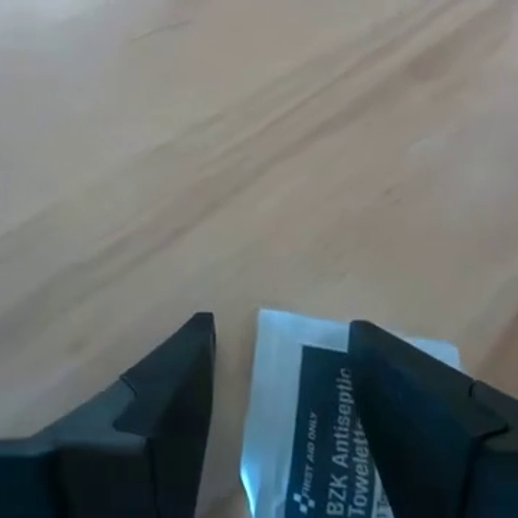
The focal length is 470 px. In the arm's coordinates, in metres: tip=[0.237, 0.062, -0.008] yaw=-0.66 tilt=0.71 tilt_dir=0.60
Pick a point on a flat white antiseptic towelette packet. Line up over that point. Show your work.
Flat white antiseptic towelette packet: pixel (337, 417)
Going straight down, the gripper lands at: (290, 344)
Gap right in the image ≈ 0.006 m
Gap up in the image ≈ -0.016 m
Image right, in the arm's axes = (cos(yaw), sin(yaw)) = (cos(-0.66), sin(-0.66)) = (0.790, -0.613)
Image up, in the arm's axes = (-sin(yaw), cos(yaw)) = (0.613, 0.790)
Move = gap right * image right + gap up * image up = 0.006 * (0.790, -0.613) + (-0.016) * (0.613, 0.790) = (-0.005, -0.016) m
New position = tip + move = (0.237, 0.062) + (-0.005, -0.016) = (0.232, 0.046) m
Distance to move = sqrt((-0.005)^2 + (-0.016)^2) = 0.017 m
Lined up before moving (within 0.02 m)? 0.017 < 0.02, so yes
